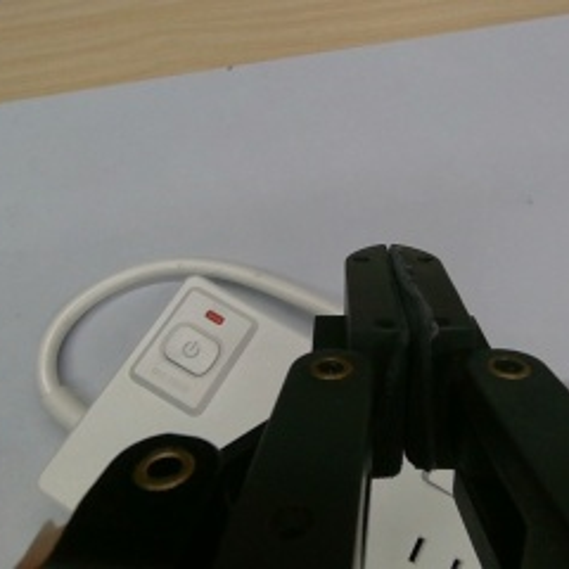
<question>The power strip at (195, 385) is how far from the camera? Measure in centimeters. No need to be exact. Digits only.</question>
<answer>17</answer>
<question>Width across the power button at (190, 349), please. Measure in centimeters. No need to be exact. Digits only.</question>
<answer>2</answer>
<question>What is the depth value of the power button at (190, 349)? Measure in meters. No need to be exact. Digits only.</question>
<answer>0.17</answer>
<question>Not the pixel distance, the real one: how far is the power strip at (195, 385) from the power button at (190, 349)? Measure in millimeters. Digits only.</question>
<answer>12</answer>
